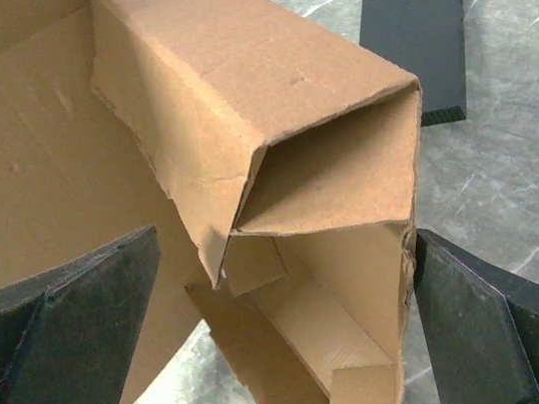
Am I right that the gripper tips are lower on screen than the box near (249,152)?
Yes.

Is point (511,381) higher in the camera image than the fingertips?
No.

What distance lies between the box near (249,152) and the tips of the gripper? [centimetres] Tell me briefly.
Estimated at 3.6 centimetres.

